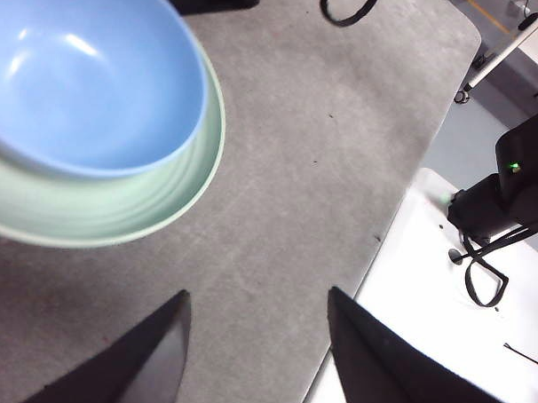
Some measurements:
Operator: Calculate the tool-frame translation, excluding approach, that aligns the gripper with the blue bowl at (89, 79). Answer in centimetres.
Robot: Left: 12 centimetres, up: 5 centimetres
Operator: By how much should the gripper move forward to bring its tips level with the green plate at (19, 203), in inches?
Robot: Approximately 5 inches
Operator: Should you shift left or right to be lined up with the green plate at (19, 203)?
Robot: Left
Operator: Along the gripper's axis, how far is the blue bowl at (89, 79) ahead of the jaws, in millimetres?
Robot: Approximately 184 millimetres
